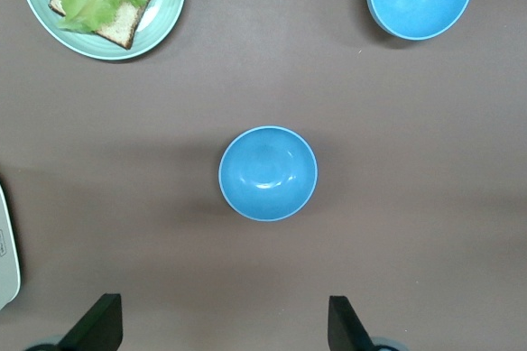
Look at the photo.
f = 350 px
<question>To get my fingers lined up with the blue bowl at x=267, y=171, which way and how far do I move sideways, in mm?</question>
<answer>37 millimetres to the right</answer>
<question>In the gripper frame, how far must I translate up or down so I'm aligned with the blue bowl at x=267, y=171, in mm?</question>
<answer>29 millimetres up</answer>
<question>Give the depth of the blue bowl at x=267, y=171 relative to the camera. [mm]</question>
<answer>520 millimetres</answer>
